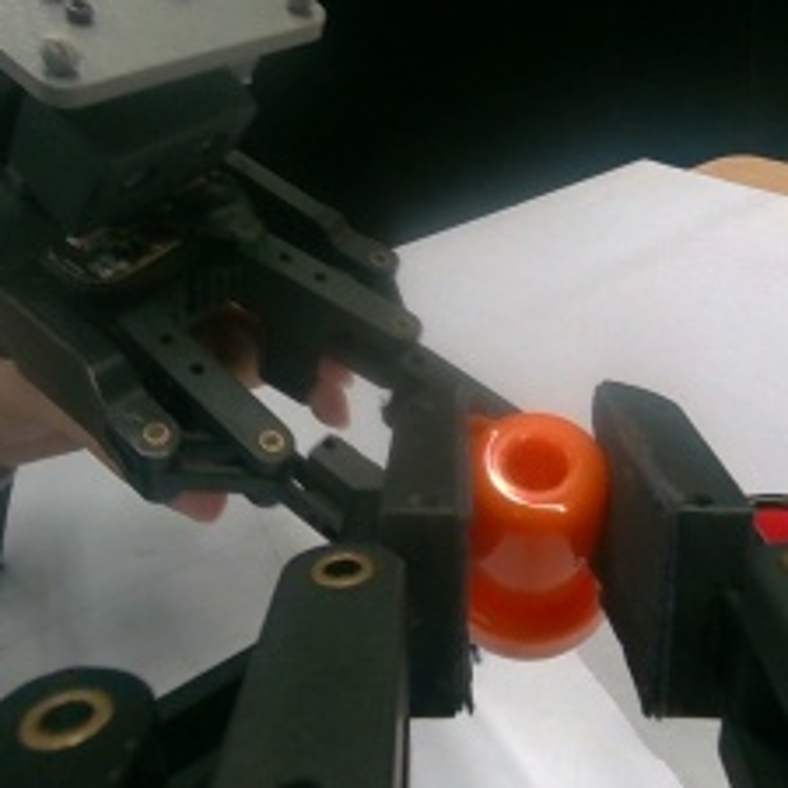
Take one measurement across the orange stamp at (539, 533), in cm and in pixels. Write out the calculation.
Actual span ≈ 3.3 cm
Edges: (539, 415), (539, 656)
Span in pixels = 656 − 415 = 241 px
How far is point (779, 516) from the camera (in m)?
0.252
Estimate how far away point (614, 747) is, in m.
0.208
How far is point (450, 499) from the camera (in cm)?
7.6
